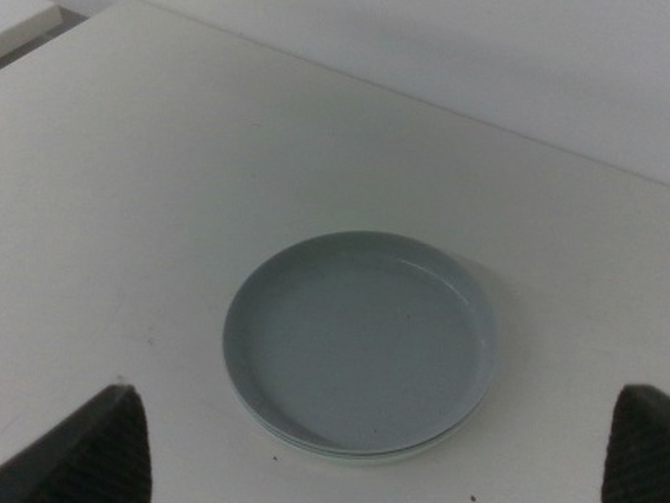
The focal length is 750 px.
viewer distance to the point at (274, 363)	20.5 inches
viewer distance to the point at (425, 179)	25.5 inches
viewer distance to the point at (149, 152)	26.5 inches
viewer distance to the point at (231, 330)	20.5 inches
